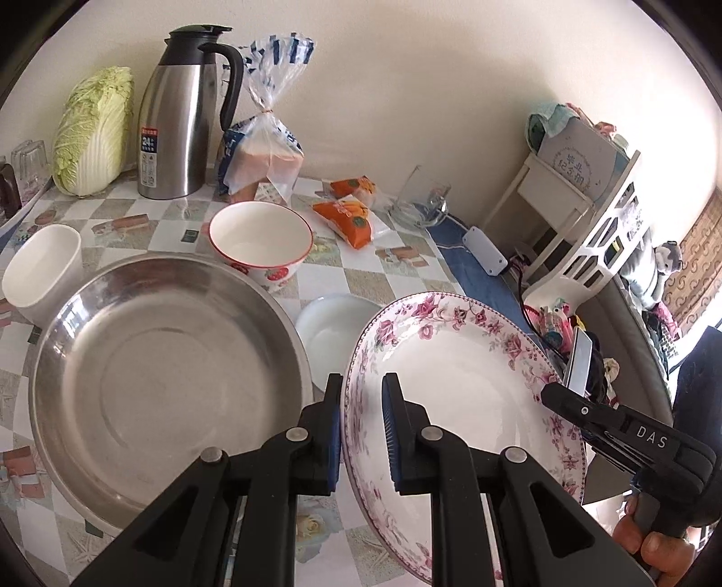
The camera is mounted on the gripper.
the spot at (423, 412) or the bread bag at (266, 149) nearer to camera
=> The spot at (423, 412)
Based on this photo, what's the distance between the strawberry-print bowl at (262, 244) and the white shelf at (582, 217)? A rough figure will do.
=> 25 inches
State how much farther from the camera the steel thermos jug at (181, 118) is than the large steel basin at (167, 379). A rough figure will do.
=> 3 inches
Ranking the small white dish at (334, 330) and the white shelf at (582, 217) by distance from the camera, which comes out farther?
=> The white shelf
